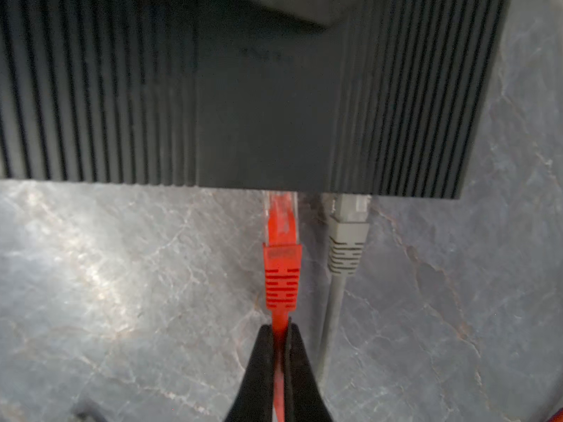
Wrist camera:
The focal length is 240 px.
the spot at (x=134, y=220) observed depth (millimeters):
89
depth reading for the spot at (x=95, y=333) (millimeters):
96
farthest of the spot at (x=30, y=339) and the spot at (x=181, y=385):
spot at (x=181, y=385)
less depth (the spot at (x=540, y=373) vs the spot at (x=106, y=380)):
spot at (x=106, y=380)
